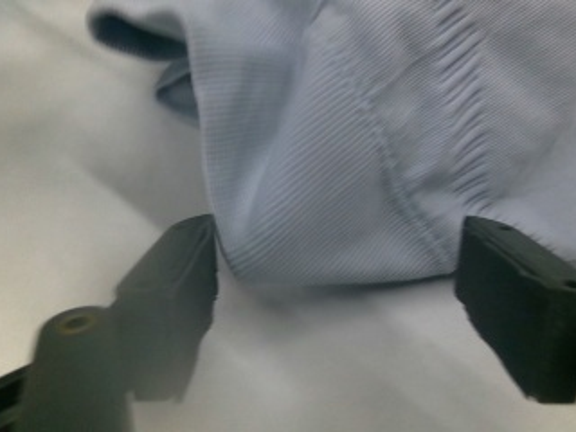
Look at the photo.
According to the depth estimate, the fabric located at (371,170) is 115 mm from the camera.
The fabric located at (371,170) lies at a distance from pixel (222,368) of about 75 mm.
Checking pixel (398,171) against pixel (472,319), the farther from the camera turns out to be pixel (398,171).
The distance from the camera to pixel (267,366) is 120 mm.
